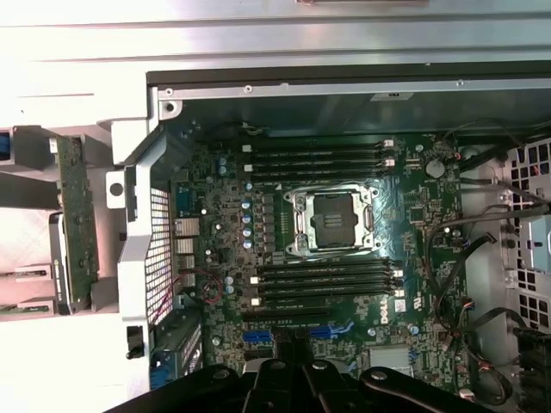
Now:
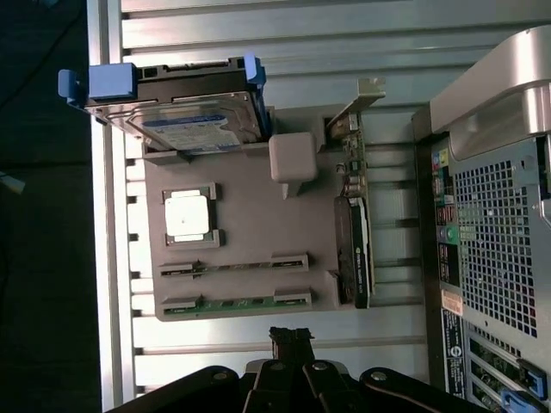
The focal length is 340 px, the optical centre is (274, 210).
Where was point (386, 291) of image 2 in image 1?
hidden
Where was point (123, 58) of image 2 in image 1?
out of view
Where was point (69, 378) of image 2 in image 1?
out of view
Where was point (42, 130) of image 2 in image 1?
out of view
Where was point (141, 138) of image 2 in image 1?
out of view
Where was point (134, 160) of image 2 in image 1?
out of view
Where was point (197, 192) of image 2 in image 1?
out of view
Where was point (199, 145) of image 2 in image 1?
out of view
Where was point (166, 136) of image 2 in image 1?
out of view
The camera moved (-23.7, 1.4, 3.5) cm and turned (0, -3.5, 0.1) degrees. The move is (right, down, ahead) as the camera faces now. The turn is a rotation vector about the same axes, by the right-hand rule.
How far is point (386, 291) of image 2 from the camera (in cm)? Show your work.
Match in image 1: hidden, so can't triangulate
Depth ~ 34.6 cm
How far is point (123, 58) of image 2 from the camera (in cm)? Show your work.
Match in image 1: out of view, so can't triangulate
Depth ~ 36.5 cm
